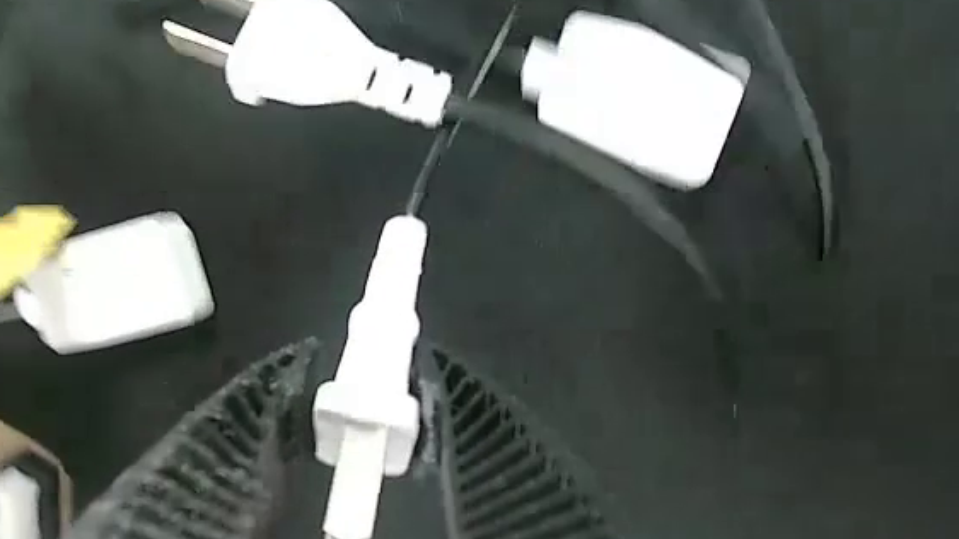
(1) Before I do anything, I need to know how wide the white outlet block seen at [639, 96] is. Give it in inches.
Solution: 1.3 in
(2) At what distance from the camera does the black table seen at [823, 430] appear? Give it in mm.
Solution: 229 mm
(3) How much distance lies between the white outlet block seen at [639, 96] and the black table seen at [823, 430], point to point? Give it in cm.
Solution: 11.5 cm
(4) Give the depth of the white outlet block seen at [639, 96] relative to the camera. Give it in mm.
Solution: 203 mm
